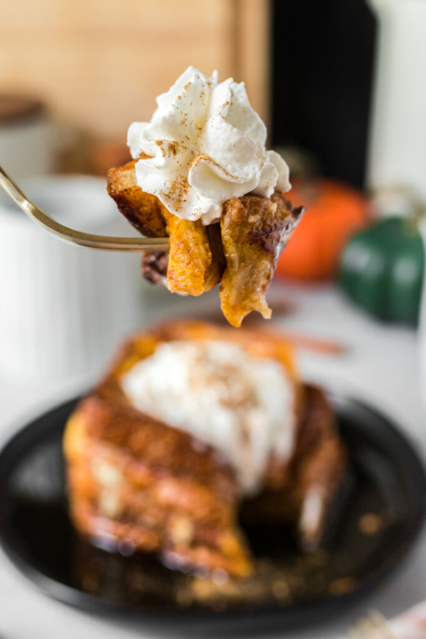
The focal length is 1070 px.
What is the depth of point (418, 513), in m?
0.428
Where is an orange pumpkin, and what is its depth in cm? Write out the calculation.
Position in the image: (322, 229)
Edges: (296, 278), (345, 184)
Size in the image = √((345 − 296)² + (278 − 184)²) = 106 px
Physical size ≈ 6.7 cm
Distance = focal length × physical size ÷ size in the image = 1070 × 6.7 ÷ 106 = 67.6 cm
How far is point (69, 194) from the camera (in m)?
0.577
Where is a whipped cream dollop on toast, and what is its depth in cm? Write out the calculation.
Position in the image: (208, 193)
Edges: (181, 76), (238, 325)
Size in the image = √((238 − 181)² + (325 − 76)²) = 255 px
Physical size ≈ 7.3 cm
Distance = focal length × physical size ÷ size in the image = 1070 × 7.3 ÷ 255 = 30.6 cm
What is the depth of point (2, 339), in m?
0.563
